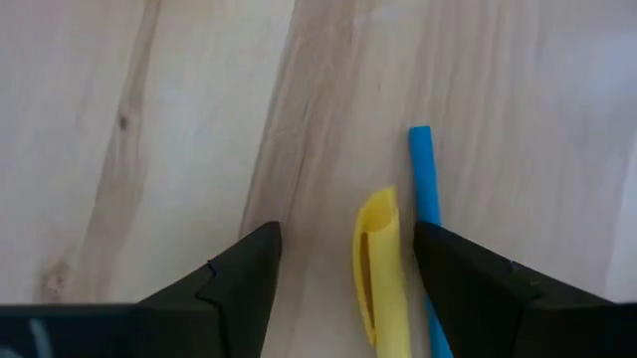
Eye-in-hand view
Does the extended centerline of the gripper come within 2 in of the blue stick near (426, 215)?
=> yep
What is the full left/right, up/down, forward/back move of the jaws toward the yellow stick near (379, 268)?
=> right: 0.4 in / down: 0.4 in / back: 0.1 in
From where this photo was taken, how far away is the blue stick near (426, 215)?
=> about 4.5 in
